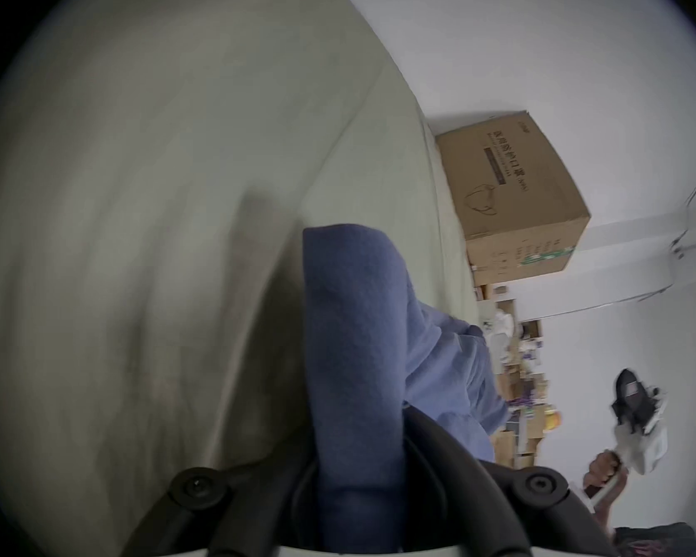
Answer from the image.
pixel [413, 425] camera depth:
0.070 meters
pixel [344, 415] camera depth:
0.065 meters
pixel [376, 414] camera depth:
0.065 meters
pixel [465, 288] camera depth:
0.519 meters
